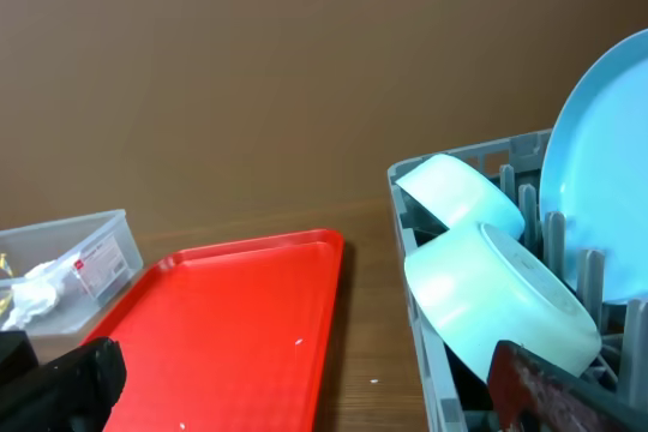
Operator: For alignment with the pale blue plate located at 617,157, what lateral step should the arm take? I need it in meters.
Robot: right by 0.254 meters
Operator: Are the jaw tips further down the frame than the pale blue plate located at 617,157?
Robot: yes
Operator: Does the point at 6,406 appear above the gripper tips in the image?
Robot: no
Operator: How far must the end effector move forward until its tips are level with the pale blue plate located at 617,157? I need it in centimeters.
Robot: approx. 23.5 centimeters
